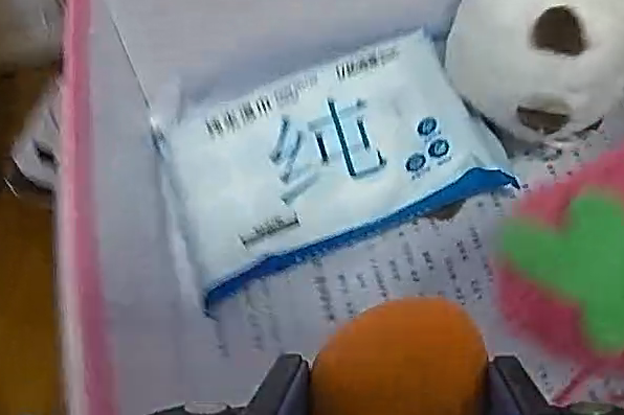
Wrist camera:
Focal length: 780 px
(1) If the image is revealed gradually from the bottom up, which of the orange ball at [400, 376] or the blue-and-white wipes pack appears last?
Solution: the blue-and-white wipes pack
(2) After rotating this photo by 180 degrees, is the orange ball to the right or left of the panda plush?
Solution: right
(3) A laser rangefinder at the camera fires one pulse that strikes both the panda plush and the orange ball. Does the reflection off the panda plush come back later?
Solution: yes
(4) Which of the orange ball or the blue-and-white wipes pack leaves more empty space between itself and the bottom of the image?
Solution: the blue-and-white wipes pack
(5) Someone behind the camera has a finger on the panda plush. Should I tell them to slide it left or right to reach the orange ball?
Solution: left
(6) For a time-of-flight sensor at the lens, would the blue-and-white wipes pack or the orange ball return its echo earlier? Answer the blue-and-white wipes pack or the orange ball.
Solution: the orange ball
